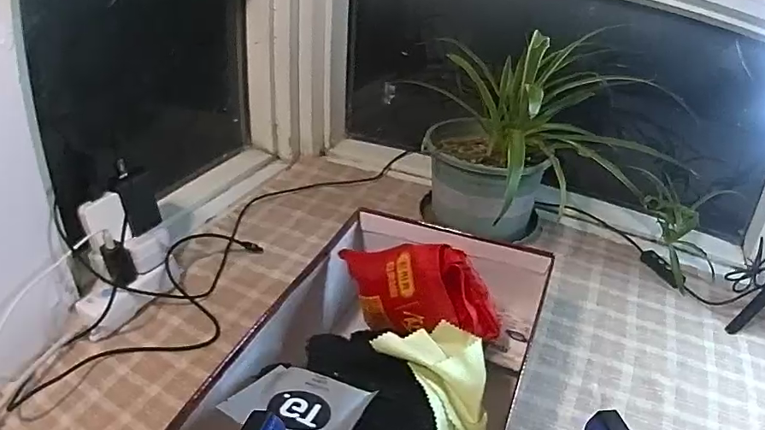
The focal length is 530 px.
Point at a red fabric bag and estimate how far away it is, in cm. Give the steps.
Position in the image: (420, 290)
Opposite edges: (355, 282), (491, 294)
Apparent span = √((491 - 355)² + (294 - 282)²) = 137 px
Physical span ≈ 10.5 cm
Depth = focal length · physical span / apparent span = 530 · 10.5 / 137 = 40.6 cm
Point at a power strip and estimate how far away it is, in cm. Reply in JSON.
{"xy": [116, 304], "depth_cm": 45.2}
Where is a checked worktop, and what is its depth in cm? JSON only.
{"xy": [660, 397], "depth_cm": 45.9}
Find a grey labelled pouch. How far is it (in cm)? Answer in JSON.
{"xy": [301, 409], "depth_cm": 28.0}
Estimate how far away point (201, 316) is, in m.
0.49
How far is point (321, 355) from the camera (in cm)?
35.4
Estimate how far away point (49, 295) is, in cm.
41.2
